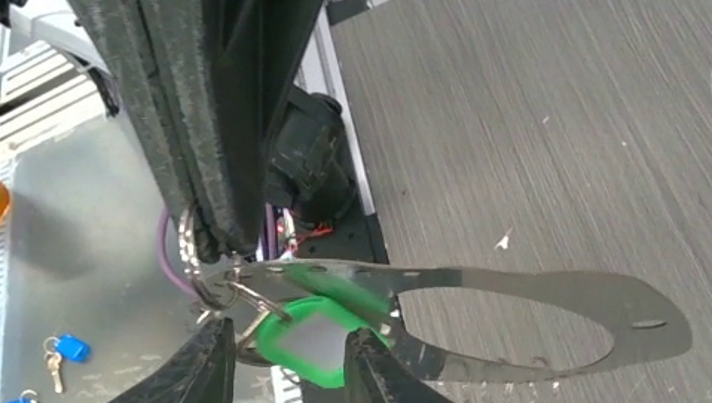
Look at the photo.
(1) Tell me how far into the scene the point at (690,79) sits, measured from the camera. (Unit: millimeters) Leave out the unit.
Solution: 567
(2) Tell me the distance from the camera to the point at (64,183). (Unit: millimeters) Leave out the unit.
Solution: 788
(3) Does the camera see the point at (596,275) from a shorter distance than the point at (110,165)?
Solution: Yes
